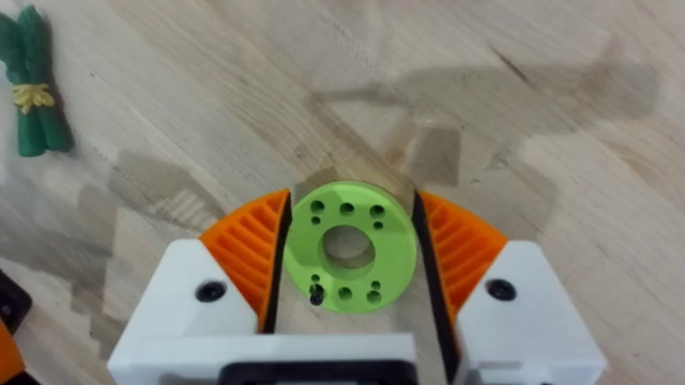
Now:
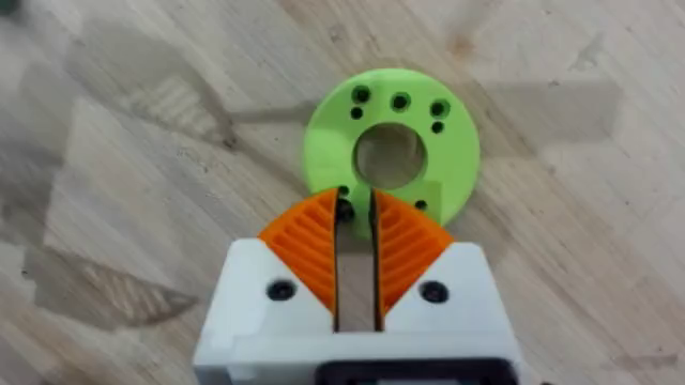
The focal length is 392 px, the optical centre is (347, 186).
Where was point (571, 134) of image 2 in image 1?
[493, 219]
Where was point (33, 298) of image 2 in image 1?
[98, 352]
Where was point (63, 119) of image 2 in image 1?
[109, 222]
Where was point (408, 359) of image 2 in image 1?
on the gripper
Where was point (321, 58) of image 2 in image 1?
[291, 170]
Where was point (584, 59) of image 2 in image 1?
[497, 161]
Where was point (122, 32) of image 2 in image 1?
[146, 159]
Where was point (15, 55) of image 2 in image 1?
[74, 179]
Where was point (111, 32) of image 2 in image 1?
[138, 160]
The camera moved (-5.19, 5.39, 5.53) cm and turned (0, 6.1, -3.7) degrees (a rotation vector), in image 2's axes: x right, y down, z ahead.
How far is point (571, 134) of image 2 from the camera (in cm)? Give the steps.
Match in image 1: (493, 219)
Lens distortion: small
Without the rotation = (493, 219) rotated by (0, -6.1, 3.7) degrees = (445, 226)
Shift in x = 445 - 571 = -126 px
Pixels from centre = 445 - 347 = 98 px
Depth = (focal length * move right - pixels from centre * move ahead) / shift = (392 * (-5.19) - 98 * 5.53) / (-126) = (-2034.48 - 541.94) / (-126) = -2576.42 / (-126) = 20.4 cm
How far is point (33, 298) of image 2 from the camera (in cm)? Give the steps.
Match in image 1: (98, 352)
Lens distortion: small
Without the rotation = (98, 352) rotated by (0, -6.1, 3.7) degrees = (23, 346)
Shift in y = 346 - 298 = 48 px
Pixels from centre = 346 - 186 = 160 px
Depth = (focal length * move down - pixels from centre * move ahead) / shift = (392 * 5.39 - 160 * 5.53) / 48 = (2112.88 - 884.8) / 48 = 1228.08 / 48 = 25.6 cm
